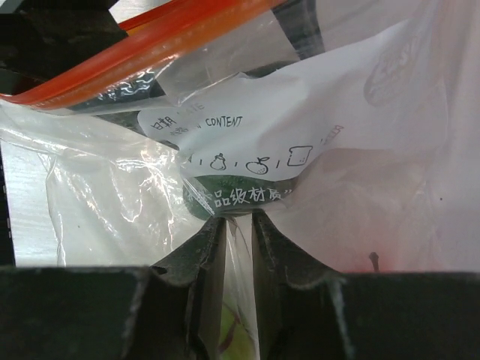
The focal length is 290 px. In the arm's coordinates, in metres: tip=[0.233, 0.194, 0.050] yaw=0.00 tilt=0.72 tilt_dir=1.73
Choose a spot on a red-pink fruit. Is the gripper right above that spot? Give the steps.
Red-pink fruit: pixel (375, 264)
Where the gripper would land: (247, 194)
Offset right in the image ~ 0.083 m
Offset up in the image ~ -0.044 m
Image right, in the arm's axes = (cos(yaw), sin(yaw)) = (cos(0.00), sin(0.00)) = (1.000, 0.000)
Image up, in the arm's axes = (-sin(yaw), cos(yaw)) = (0.000, 1.000)
Move = offset right * image right + offset up * image up = 0.083 * (1.000, 0.000) + (-0.044) * (0.000, 1.000) = (0.083, -0.044) m
Goal = tip + move = (0.233, 0.194) + (0.083, -0.044) = (0.316, 0.150) m
Length of the move = sqrt(0.083**2 + (-0.044)**2) = 0.094 m
Lined up (within 0.02 m)? 0.094 >= 0.02, so no
